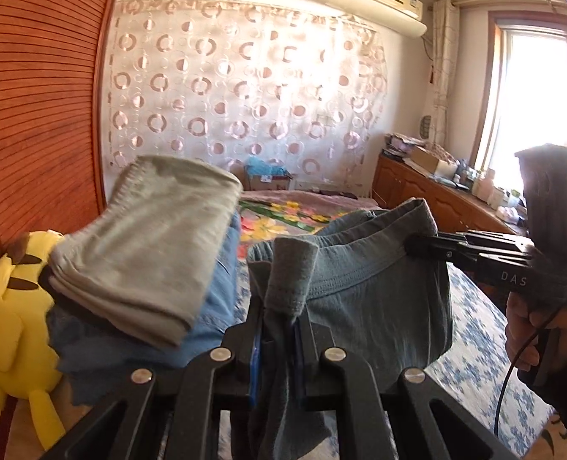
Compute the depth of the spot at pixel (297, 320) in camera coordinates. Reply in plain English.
The spot at pixel (297, 320) sits about 9.7 cm away.
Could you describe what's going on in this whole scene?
Black grippers are handling a dark grey piece of clothing over a patterned surface in what looks like a bedroom, with a hand holding the device on the right. A pile of folded fabric and something yellow and plush-looking sit on the left. Behind them are a sheer curtain with a circle pattern, a cluttered wooden cabinet and a bright window.
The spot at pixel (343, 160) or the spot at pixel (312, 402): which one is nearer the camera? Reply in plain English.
That would be the spot at pixel (312, 402).
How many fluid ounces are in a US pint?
16 fluid ounces
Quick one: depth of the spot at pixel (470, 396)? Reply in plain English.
Somewhere near 22.0 cm.
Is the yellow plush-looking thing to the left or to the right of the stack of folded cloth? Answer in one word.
Left
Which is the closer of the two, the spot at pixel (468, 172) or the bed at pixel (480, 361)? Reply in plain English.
The bed at pixel (480, 361).
